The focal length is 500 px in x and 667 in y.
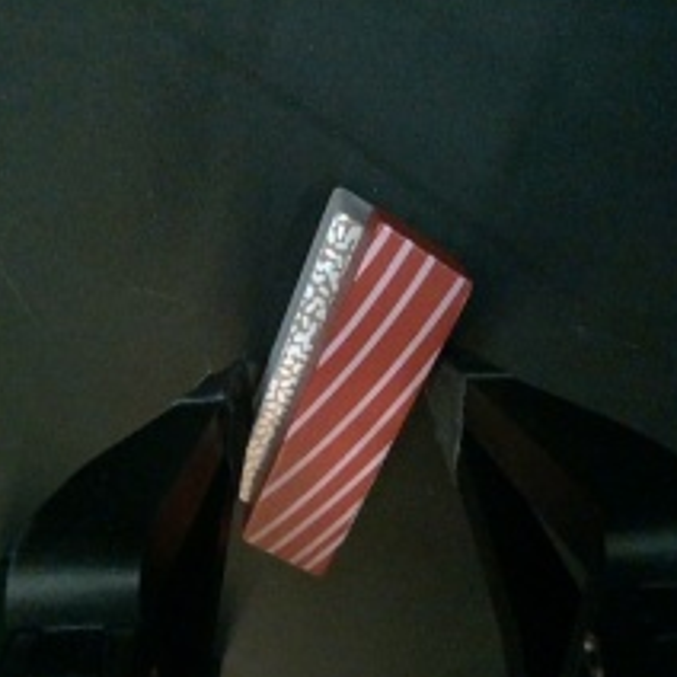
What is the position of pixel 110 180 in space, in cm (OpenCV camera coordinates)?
(-5.7, -3.0, 12.1)

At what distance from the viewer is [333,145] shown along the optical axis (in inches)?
4.70

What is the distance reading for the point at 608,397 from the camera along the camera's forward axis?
143 mm

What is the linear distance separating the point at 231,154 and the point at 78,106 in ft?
0.124

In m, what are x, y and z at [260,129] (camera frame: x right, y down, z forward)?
(-0.019, -0.038, 0.118)

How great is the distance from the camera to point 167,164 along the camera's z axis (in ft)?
0.395

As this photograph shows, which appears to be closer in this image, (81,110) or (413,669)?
(81,110)

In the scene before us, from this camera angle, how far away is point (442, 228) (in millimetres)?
126

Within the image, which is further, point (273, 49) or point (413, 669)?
point (413, 669)

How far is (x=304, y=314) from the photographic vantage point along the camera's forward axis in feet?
0.377

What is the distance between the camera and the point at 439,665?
175 millimetres

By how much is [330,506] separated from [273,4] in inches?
3.51

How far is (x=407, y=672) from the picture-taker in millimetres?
175

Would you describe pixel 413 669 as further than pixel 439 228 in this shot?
Yes

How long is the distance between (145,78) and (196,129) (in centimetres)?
1.4

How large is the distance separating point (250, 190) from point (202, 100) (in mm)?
19

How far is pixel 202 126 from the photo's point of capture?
0.386 feet
